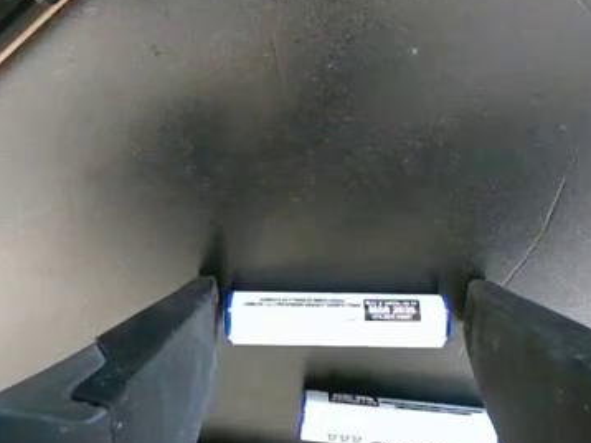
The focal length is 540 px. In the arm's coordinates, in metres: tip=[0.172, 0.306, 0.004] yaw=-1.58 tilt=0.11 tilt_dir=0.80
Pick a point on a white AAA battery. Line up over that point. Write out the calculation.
White AAA battery: at (337, 318)
Spot straight below the gripper: (342, 303)
Offset right in the picture ≈ -0.001 m
Offset up in the picture ≈ -0.003 m
Picture right, in the arm's axes = (cos(yaw), sin(yaw)) = (cos(-1.58), sin(-1.58)) = (-0.009, -1.000)
Picture up, in the arm's axes = (-sin(yaw), cos(yaw)) = (1.000, -0.009)
Move = offset right × picture right + offset up × picture up = -0.001 × (-0.009, -1.000) + (-0.003) × (1.000, -0.009) = (-0.003, 0.001) m
Target = tip + move = (0.172, 0.306) + (-0.003, 0.001) = (0.169, 0.307) m
Length of the move = √((-0.003)² + 0.001²) = 0.003 m
Already lined up (within 0.02 m)? 0.003 < 0.02, so yes
